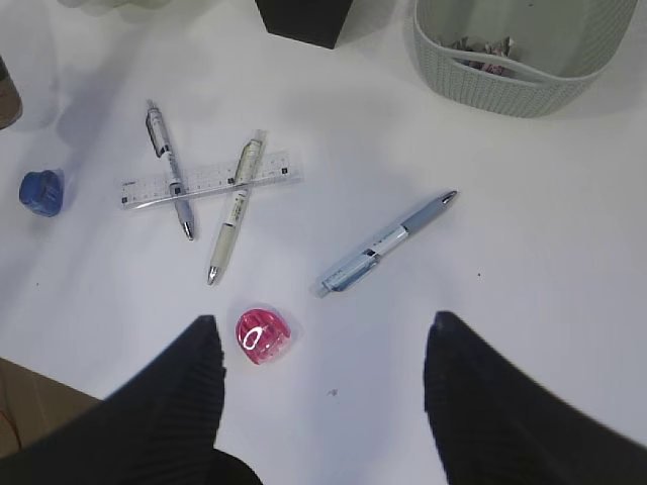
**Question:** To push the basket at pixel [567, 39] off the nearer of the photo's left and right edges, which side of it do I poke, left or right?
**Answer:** left

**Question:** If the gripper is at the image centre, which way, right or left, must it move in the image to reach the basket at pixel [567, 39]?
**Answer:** right

